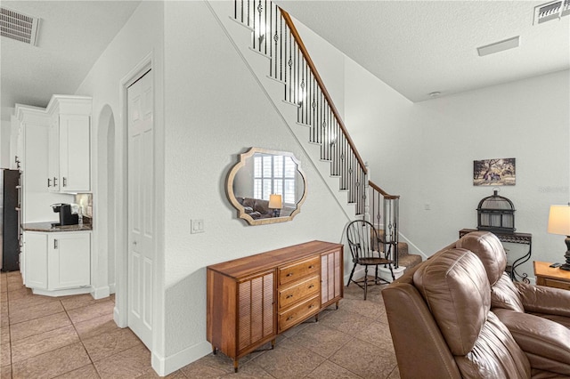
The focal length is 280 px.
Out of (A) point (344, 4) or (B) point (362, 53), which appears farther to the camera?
(B) point (362, 53)

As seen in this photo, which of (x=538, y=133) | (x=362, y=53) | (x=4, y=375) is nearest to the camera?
(x=4, y=375)

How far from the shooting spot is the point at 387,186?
5840 mm

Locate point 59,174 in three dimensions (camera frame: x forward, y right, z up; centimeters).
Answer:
(403, -322, 21)

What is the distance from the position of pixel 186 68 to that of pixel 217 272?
1.70m

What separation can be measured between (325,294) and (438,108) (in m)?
4.00

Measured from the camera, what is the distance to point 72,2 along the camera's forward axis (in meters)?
2.52

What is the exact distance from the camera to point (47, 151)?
4785 millimetres

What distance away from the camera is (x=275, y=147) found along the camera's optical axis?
313cm

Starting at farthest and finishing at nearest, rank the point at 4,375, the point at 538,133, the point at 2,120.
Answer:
1. the point at 2,120
2. the point at 538,133
3. the point at 4,375

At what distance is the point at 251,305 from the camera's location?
231cm

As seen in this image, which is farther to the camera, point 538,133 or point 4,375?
point 538,133

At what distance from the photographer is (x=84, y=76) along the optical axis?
4082 millimetres

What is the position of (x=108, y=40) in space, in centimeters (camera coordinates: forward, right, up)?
(313, -196, 165)

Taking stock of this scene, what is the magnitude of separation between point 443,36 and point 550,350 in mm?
2926

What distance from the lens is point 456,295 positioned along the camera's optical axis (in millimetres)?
1372

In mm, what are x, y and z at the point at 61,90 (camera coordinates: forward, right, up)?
(4633, -3670, 1627)

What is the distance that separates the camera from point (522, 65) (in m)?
3.75

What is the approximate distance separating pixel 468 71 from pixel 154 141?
13.7 ft

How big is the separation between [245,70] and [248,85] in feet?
0.47

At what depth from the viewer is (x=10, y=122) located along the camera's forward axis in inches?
234

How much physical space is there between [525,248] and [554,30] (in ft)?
9.99

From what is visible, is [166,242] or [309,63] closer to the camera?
[166,242]
